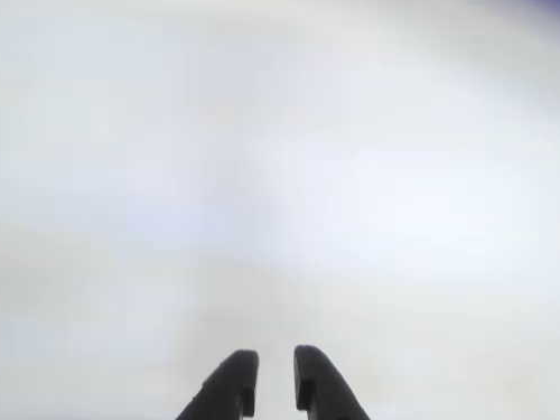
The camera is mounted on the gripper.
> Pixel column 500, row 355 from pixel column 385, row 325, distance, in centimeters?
Approx. 5.8 centimeters.
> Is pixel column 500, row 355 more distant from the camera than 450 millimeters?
No.
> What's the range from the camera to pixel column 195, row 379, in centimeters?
Approx. 17.4 centimeters.
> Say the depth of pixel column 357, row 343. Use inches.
Approx. 7.6 inches.
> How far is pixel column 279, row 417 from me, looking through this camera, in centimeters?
Approx. 17.9 centimeters.
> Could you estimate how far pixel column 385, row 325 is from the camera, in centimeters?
Approx. 19.6 centimeters.
